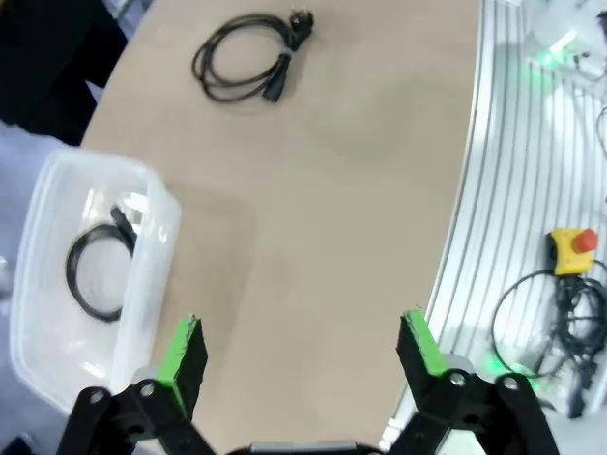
In this image, the depth of the bin at column 154, row 259 is roughly 15.5 in.
Measured from the camera, the point at column 359, row 172 is 17.8 in away.
Looking through the camera, the point at column 105, row 394 is about 3.4 in away.
For the point at column 415, row 51 versus the point at column 531, row 411, closer to the camera is the point at column 531, row 411.
